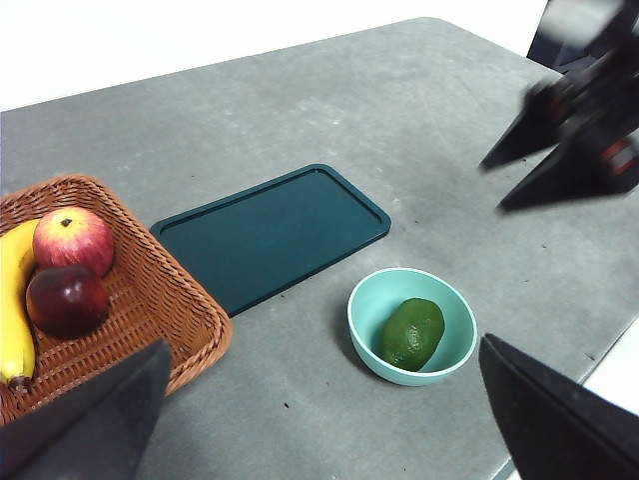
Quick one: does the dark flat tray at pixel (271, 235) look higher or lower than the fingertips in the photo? Higher
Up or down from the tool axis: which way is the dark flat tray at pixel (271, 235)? Down
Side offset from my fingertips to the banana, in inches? Left by 10.6 in
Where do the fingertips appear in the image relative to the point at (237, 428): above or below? Above
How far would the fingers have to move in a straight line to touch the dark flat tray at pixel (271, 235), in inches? 16.8 in
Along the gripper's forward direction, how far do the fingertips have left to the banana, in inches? 9.4 in
